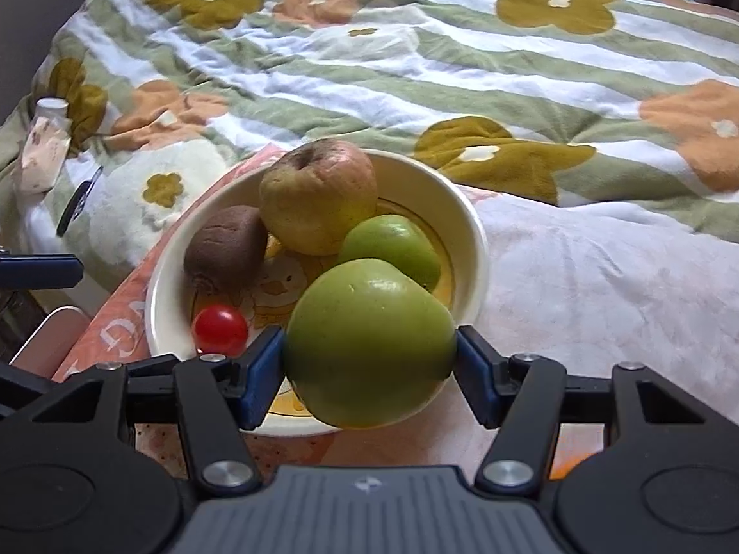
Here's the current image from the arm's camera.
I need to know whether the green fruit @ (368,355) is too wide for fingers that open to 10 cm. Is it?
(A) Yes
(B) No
B
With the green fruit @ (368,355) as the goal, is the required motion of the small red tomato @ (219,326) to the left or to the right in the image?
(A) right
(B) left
A
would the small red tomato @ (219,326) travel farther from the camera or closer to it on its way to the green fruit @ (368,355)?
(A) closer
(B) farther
A
